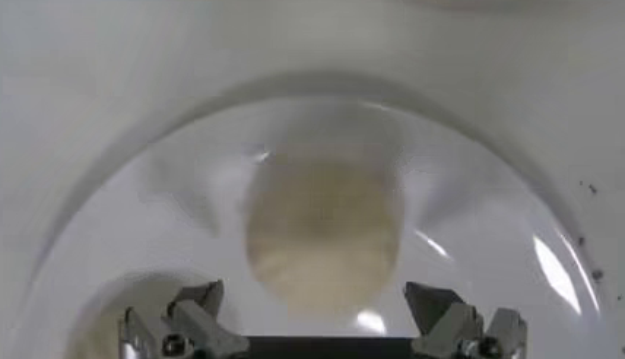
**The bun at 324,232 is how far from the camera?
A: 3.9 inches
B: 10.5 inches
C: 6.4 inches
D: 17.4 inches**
B

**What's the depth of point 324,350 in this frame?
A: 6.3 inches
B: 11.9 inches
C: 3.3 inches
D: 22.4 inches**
A

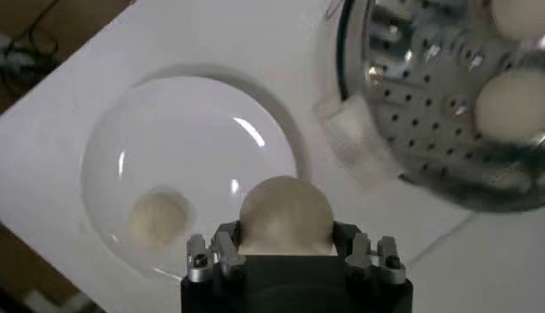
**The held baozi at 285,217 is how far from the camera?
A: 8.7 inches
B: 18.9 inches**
A

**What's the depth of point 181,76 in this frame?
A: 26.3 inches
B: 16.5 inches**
B

